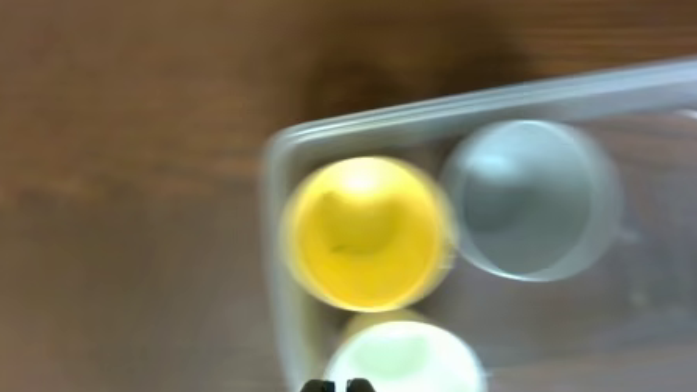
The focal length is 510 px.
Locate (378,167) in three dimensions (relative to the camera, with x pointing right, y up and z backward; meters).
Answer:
(0.015, 0.014, -0.260)

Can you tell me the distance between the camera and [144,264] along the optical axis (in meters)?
0.330

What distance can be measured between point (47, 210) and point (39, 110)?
0.065 metres

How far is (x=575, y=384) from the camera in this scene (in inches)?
13.65

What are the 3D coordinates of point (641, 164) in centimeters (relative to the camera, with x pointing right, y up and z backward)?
(19.2, 2.0, -34.4)

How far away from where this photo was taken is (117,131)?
0.328m

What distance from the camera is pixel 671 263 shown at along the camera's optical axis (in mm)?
347

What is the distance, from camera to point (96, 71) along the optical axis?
326mm

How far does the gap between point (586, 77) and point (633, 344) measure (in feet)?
0.599

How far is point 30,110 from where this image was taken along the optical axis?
32.5 cm

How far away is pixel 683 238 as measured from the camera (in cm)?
34.7

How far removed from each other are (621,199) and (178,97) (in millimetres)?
297

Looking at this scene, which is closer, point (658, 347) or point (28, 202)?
point (28, 202)

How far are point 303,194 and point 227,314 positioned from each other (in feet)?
0.427

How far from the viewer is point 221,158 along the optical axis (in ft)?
1.086

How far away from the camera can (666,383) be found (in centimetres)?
35.0

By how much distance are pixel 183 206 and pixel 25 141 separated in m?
0.111

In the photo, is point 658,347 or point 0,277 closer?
point 0,277

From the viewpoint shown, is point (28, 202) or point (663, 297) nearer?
point (28, 202)

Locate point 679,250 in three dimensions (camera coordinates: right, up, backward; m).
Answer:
(0.221, -0.037, -0.347)

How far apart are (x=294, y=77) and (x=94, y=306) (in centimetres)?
20.2
